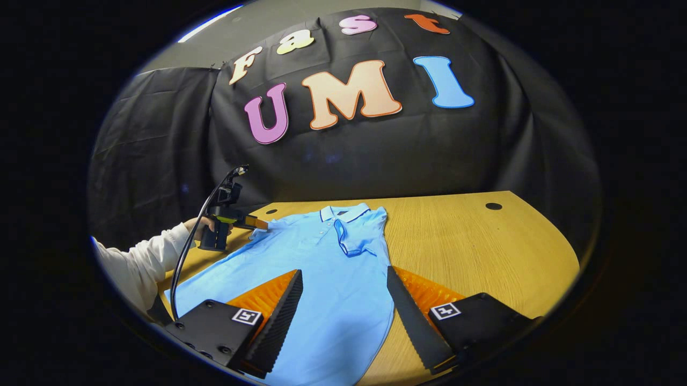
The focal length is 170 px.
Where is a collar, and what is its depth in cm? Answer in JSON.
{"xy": [328, 213], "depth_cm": 56.6}
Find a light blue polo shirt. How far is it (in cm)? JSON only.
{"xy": [328, 243], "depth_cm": 38.2}
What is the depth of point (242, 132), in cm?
74.7
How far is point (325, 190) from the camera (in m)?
0.746
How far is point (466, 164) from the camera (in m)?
0.503
